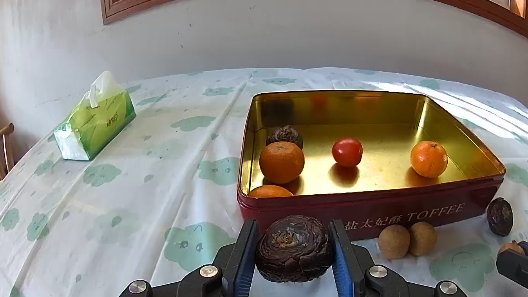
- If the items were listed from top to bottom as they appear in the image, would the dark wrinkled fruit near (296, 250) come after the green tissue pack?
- yes
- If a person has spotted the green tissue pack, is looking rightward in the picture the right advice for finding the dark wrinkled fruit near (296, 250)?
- yes
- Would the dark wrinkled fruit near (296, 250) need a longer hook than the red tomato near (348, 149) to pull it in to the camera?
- no
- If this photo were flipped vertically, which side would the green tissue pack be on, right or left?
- left
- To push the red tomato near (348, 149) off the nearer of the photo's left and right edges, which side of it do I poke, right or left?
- left
